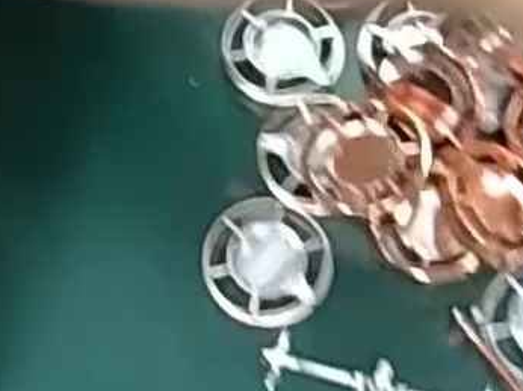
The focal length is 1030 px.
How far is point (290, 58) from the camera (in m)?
0.34
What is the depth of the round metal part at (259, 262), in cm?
31.7
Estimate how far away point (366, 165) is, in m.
0.32
